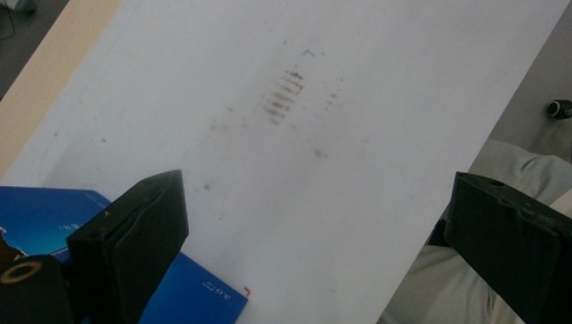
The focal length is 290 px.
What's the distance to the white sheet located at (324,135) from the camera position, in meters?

0.364

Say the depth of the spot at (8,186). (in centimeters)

27.1

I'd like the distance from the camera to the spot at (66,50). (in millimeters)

405

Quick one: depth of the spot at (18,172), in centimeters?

39.0

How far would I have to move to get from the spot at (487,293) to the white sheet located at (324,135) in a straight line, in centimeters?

35.0

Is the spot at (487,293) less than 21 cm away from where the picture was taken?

No.

